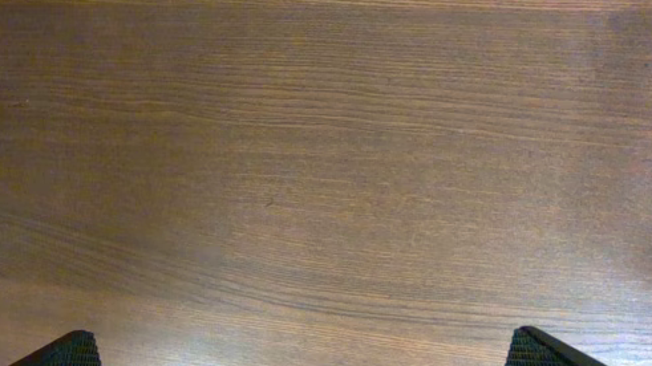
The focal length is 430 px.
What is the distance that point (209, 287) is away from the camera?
1.288 ft

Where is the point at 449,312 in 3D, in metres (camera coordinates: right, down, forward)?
(0.105, 0.110, 0.367)

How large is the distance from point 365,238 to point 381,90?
127mm

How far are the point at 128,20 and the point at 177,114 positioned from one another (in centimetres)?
10.2

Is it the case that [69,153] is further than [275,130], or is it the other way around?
[69,153]

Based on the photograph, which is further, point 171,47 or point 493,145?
point 171,47

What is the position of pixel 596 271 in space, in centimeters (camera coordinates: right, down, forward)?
(21.8, 7.2, 35.3)

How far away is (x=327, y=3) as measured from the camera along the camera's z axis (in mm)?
379

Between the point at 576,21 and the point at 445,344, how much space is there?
11.17 inches

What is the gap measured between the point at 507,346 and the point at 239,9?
37.3 centimetres

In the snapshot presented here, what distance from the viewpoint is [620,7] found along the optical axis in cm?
35.1

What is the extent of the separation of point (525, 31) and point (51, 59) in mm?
433

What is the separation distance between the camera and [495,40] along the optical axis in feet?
1.188

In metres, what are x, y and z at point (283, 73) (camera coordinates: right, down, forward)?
(-0.038, -0.096, 0.384)

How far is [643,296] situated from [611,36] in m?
0.208

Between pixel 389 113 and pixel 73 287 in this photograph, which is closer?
pixel 389 113

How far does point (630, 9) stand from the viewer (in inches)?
13.77

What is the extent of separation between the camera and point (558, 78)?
1.169ft

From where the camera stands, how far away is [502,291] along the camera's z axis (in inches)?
14.23

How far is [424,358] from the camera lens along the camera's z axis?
369 millimetres

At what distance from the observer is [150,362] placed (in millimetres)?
400
